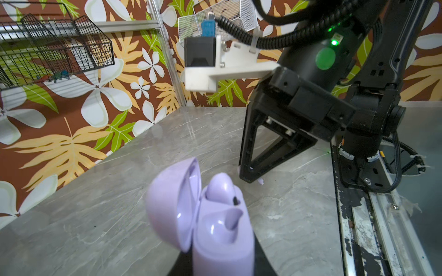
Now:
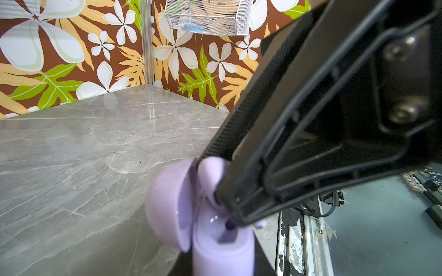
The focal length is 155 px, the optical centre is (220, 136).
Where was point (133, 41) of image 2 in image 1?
[162, 75]
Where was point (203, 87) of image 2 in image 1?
[228, 92]
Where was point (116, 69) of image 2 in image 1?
[155, 104]
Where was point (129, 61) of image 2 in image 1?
[163, 94]
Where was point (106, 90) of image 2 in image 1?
[152, 123]
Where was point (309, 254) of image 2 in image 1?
[384, 234]
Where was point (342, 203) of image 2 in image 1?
[423, 169]
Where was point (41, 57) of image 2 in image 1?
[105, 113]
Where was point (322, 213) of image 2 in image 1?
[391, 186]
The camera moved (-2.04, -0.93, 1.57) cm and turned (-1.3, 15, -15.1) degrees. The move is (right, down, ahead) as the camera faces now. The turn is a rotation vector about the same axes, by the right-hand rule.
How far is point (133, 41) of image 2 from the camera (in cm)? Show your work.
In image 1: (162, 75)
Lens distortion: small, but non-square pixels can throw off triangulation
Depth ≈ 70.2 cm
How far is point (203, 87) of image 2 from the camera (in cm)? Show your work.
In image 1: (228, 92)
Lens distortion: small
Corrected for the turn = (228, 92) rotated by (1.3, -15, 15.1) degrees = (199, 86)
Disparity in x = 199 − 203 = -4 px, too small to triangulate
Depth ≈ 75.2 cm
